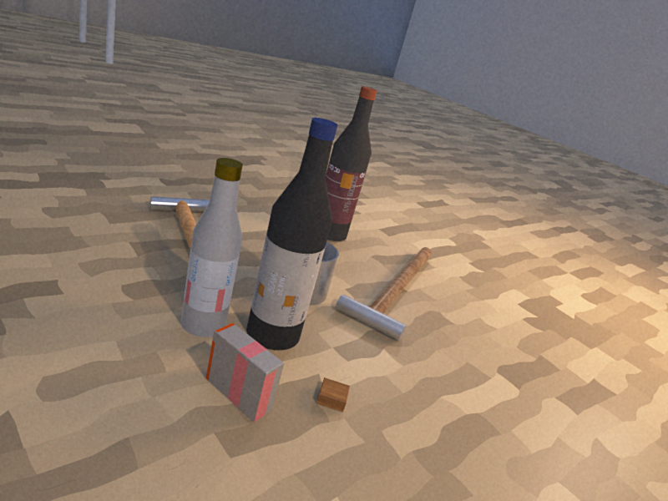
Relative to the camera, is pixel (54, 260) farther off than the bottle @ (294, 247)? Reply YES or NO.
YES.
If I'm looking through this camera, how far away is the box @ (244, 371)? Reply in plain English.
It's about 52.2 centimetres away.
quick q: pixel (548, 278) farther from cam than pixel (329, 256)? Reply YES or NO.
YES.
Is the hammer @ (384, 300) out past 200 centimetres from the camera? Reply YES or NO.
NO.
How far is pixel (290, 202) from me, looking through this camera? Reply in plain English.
56.7 centimetres, roughly.
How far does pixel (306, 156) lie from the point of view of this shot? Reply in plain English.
It's roughly 55.6 centimetres from the lens.
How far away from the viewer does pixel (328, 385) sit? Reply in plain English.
Looks like 59.0 centimetres.
